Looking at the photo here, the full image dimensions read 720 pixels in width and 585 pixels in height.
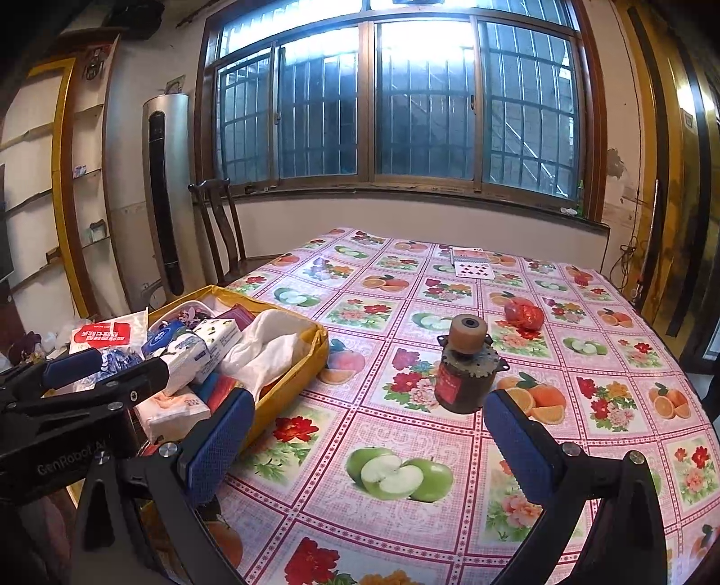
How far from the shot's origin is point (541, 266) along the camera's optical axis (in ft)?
2.069

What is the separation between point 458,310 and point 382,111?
58.40 inches

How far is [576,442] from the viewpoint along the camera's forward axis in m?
0.195

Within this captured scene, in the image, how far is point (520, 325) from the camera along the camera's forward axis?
0.383 m

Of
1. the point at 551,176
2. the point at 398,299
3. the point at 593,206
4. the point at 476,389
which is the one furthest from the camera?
the point at 551,176

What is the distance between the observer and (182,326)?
8.30 inches

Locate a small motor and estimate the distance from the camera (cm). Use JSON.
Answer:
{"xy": [464, 369], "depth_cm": 23.2}

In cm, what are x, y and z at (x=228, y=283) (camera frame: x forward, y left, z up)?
(122.8, 67.8, 13.0)

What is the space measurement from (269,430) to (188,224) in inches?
76.93

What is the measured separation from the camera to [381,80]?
1234 mm

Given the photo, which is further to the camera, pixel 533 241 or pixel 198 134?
pixel 198 134

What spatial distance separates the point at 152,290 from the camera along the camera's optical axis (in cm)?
174.1

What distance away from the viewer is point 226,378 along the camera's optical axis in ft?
0.721

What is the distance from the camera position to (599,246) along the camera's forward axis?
1.083 m

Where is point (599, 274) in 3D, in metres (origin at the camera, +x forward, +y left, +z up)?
(0.581, -0.662, 0.102)

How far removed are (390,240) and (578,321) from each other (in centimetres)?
55.2

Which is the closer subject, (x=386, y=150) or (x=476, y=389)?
(x=476, y=389)

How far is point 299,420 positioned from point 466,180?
149.6 centimetres
